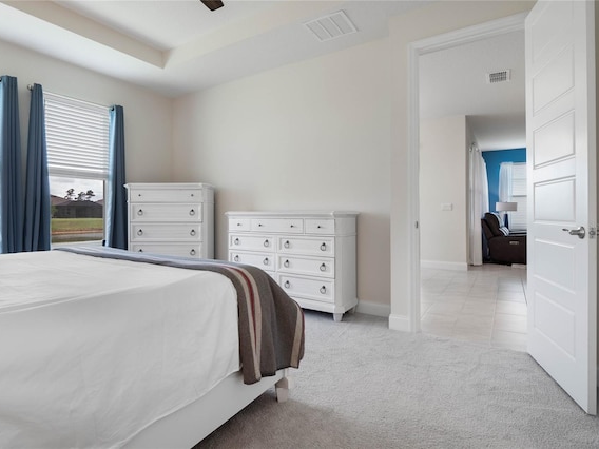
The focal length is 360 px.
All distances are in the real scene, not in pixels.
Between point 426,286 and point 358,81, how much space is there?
2.86 meters

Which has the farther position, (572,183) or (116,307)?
(572,183)

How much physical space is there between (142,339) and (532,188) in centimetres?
245

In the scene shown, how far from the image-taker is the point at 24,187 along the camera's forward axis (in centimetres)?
333

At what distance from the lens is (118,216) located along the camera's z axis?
4.14 m

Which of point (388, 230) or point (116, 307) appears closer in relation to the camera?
point (116, 307)

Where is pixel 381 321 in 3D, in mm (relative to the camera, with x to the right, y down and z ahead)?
(722, 865, 3196)

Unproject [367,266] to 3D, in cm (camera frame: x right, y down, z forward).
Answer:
(65, 40, 348)

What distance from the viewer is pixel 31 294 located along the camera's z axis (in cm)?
112

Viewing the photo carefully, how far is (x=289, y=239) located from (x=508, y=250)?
5386 millimetres

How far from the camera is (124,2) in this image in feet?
9.85

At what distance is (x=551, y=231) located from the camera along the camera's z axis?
2.12 m

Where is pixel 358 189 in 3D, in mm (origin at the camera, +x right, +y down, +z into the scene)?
(569, -345, 3515)

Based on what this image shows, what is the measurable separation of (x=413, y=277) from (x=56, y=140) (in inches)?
150

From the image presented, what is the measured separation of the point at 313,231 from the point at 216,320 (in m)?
1.94

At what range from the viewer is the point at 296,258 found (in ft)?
11.0

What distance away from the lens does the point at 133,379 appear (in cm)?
104

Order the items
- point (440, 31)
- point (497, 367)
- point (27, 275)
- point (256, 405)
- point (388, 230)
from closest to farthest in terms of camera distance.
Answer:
point (27, 275)
point (256, 405)
point (497, 367)
point (440, 31)
point (388, 230)

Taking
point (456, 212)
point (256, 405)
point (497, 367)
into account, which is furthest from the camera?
point (456, 212)

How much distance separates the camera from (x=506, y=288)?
4.69 m

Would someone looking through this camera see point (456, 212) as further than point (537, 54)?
Yes

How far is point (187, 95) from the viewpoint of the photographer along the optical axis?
472 centimetres

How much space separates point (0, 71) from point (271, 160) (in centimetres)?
267
